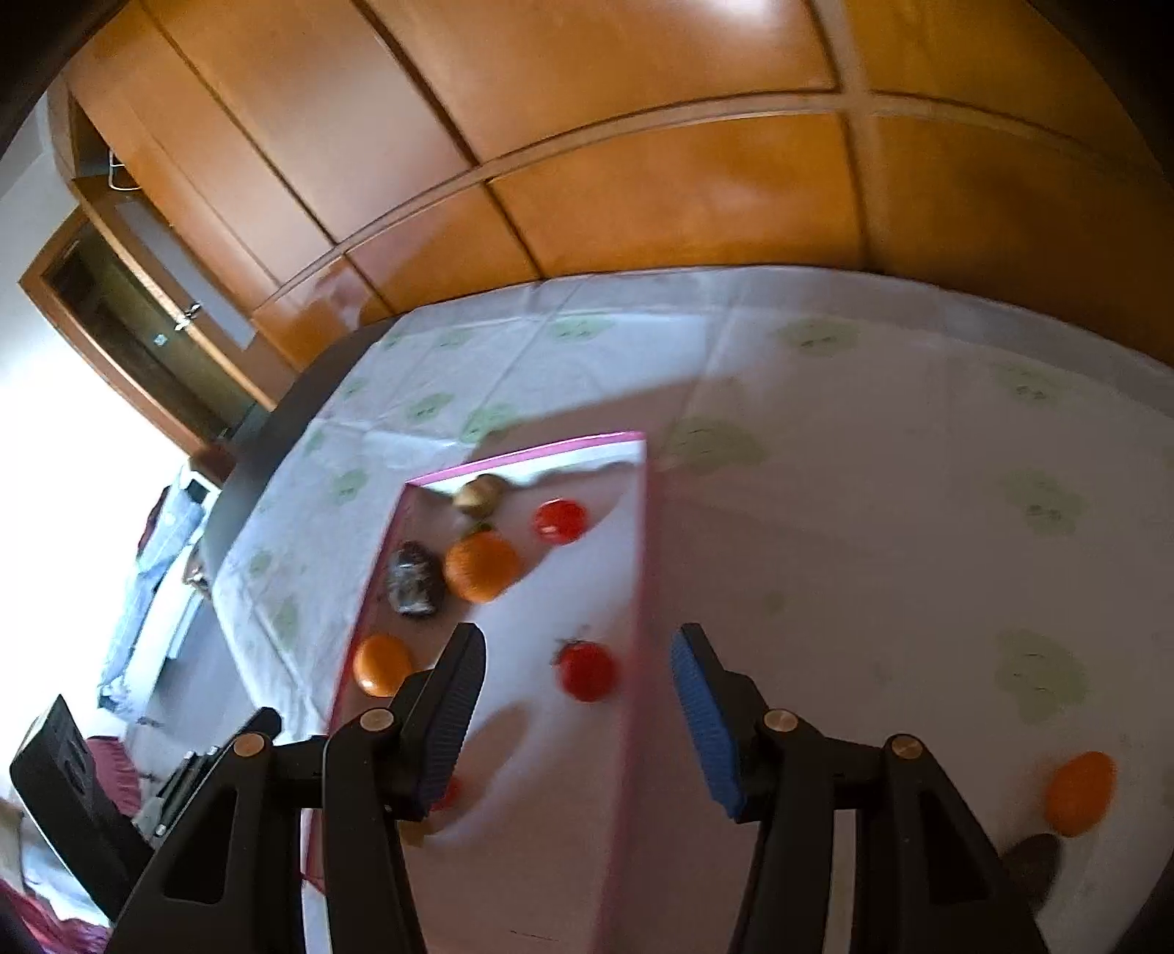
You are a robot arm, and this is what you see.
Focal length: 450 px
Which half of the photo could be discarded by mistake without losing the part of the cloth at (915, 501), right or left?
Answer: left
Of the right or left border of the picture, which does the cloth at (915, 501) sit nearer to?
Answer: right
